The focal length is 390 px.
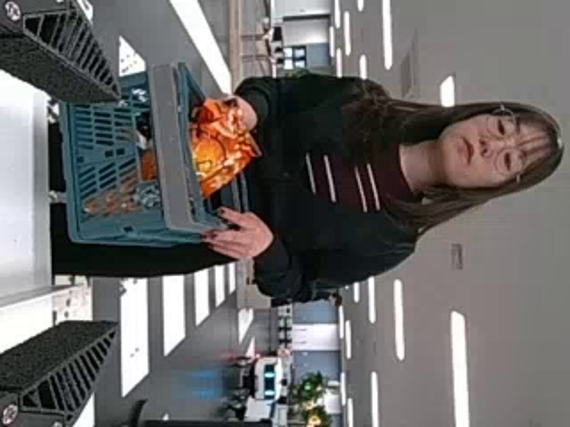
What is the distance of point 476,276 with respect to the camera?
12.076 ft

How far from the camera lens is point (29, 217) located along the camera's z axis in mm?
532

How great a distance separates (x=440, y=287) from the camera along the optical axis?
456.2 cm

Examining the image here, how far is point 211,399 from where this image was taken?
474.2cm

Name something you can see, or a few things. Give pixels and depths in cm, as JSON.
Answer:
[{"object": "crate", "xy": [114, 169], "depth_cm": 63.5}, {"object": "orange bag", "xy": [216, 150], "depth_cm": 73.0}]

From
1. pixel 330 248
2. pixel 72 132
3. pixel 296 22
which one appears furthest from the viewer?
pixel 296 22

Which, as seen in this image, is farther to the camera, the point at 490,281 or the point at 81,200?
the point at 490,281

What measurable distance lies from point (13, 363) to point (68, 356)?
26mm

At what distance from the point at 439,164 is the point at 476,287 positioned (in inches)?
130.51

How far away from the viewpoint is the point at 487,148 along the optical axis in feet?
2.482

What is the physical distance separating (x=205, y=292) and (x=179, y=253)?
3.775 meters

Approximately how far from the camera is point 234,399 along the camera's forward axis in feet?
20.575

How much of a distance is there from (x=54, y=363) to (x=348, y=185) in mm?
745

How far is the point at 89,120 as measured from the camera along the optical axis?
624mm

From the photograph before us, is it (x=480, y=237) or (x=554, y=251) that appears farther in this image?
(x=480, y=237)

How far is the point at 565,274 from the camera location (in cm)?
248.1

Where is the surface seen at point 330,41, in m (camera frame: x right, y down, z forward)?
(1.128, -4.303, 9.680)

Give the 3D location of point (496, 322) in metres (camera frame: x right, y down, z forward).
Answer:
(1.768, 0.922, 3.325)
